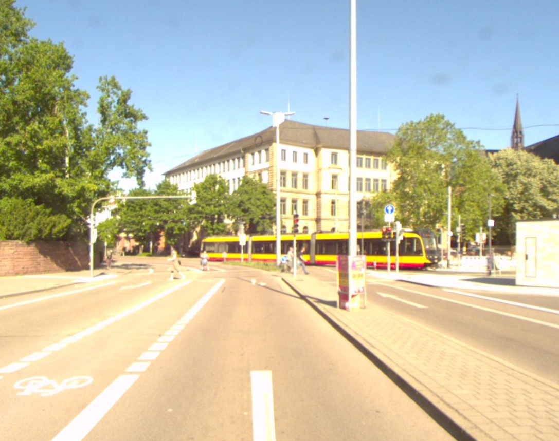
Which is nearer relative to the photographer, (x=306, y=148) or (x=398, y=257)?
(x=398, y=257)

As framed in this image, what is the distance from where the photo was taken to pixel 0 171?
102 ft

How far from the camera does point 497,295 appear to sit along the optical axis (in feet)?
57.6

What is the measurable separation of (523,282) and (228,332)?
15.9 meters

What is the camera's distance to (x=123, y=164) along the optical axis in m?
35.7

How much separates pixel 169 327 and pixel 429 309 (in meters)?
7.04

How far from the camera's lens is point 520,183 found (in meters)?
65.4

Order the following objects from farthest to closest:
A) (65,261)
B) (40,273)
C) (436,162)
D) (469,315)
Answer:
(436,162)
(65,261)
(40,273)
(469,315)

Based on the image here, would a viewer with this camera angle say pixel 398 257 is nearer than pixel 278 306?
No

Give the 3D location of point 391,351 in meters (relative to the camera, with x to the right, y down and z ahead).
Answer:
(1.65, 1.98, 7.00)

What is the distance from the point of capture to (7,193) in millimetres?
35031

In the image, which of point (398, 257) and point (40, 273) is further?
point (398, 257)

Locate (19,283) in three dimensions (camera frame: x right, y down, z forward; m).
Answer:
(-13.79, 3.32, 23.67)

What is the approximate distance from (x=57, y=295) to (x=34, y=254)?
14.3 metres

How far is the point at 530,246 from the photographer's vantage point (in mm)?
20323

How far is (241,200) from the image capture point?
6826 cm

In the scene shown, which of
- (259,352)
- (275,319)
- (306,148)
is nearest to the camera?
(259,352)

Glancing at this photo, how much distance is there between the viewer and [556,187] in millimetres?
66113

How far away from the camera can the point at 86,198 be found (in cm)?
3502

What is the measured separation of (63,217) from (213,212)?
150 feet

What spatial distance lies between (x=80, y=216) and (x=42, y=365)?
31751 millimetres

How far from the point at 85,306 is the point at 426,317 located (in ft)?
33.5

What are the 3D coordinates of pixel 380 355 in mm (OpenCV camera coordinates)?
(1442, 1962, 6743)
